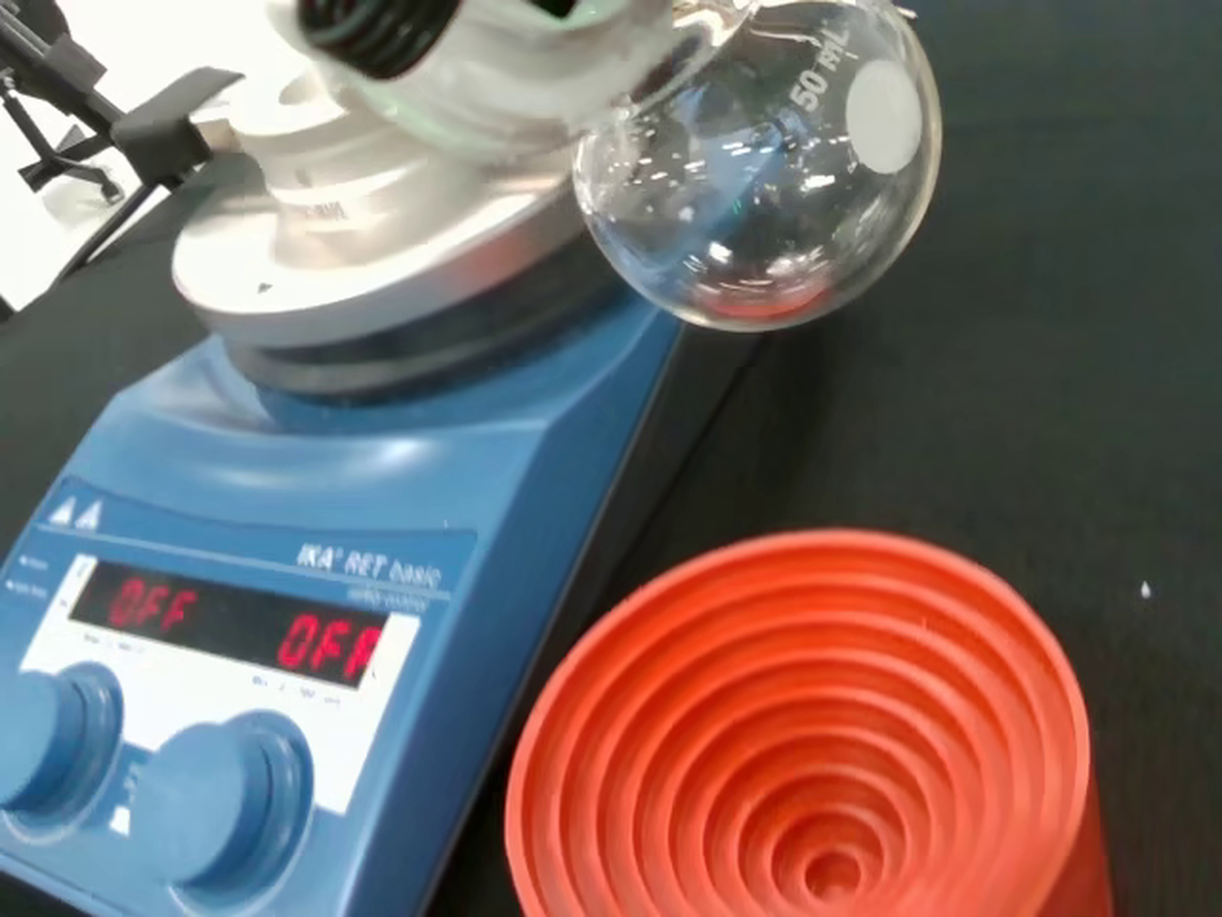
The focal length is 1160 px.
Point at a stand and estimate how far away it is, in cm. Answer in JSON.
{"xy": [821, 746], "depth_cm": 21.9}
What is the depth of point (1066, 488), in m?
0.279
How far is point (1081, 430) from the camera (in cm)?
29.1
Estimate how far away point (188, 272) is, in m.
0.311
